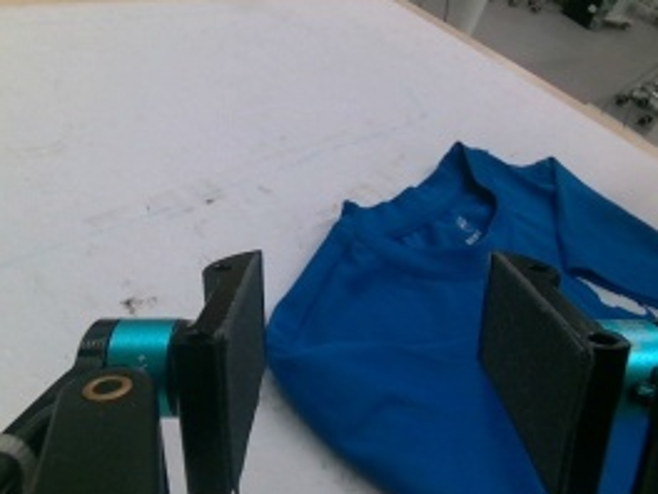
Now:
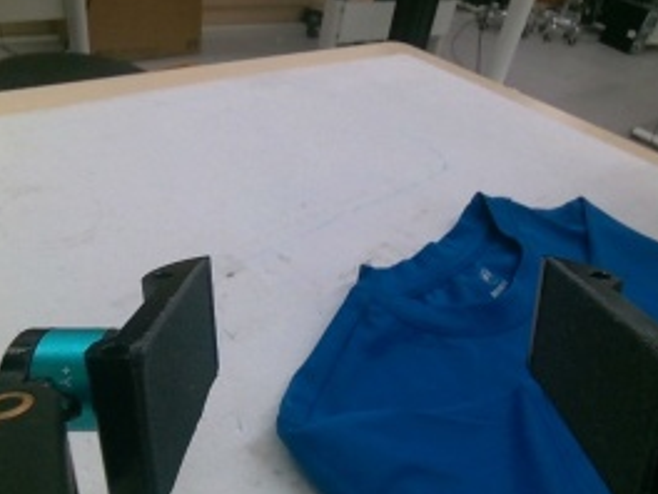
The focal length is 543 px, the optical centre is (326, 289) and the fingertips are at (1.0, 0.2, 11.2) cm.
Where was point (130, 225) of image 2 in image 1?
[103, 141]
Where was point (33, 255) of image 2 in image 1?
out of view
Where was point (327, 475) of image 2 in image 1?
[312, 401]
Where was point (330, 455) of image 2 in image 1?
[314, 382]
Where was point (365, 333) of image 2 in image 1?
[347, 268]
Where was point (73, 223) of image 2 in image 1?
[39, 132]
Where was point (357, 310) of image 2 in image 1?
[340, 246]
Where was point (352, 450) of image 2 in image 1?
[336, 379]
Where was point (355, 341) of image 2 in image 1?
[337, 275]
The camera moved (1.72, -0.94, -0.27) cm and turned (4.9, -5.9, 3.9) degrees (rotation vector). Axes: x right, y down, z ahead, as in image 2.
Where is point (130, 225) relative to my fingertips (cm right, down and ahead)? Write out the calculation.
In image 1: (103, 141)
Lens distortion: small
Corrected for the turn = (103, 141) rotated by (-4.9, 5.9, -3.9) degrees = (162, 207)
Parallax in x = 162 - 130 = 32 px
Pixels from centre = 162 - 326 = -164 px
Depth = (focal length * move right - pixels from centre * move ahead) / parallax = (543 * 1.72 - (-164) * (-0.27)) / 32 = (933.96 - 44.28) / 32 = 889.68 / 32 = 27.8 cm
Right of the camera = (x - centre x) * depth / focal length = (130 - 326) * 27.8 / 543 = -10.0 cm
Down from the camera = (y - centre y) * depth / focal length = (225 - 289) * 27.8 / 543 = -3.3 cm
Offset = (right, down, depth) - fingertips = (-10.0, -3.3, 27.8) - (1.0, 0.2, 11.2) = (-11.0, -3.5, 16.6) cm
Is that point where the fingertips would close? no
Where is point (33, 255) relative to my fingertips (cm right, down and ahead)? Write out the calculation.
In image 1: out of view, so can't triangulate
Depth by eye: about 25.6 cm
Right of the camera = (x - centre x) * depth / focal length = (33 - 326) * 25.6 / 543 = -13.8 cm
Down from the camera = (y - centre y) * depth / focal length = (255 - 289) * 25.6 / 543 = -1.6 cm
Offset = (right, down, depth) - fingertips = (-13.8, -1.6, 25.6) - (1.0, 0.2, 11.2) = (-14.8, -1.8, 14.4) cm
Is that point where the fingertips would close? no
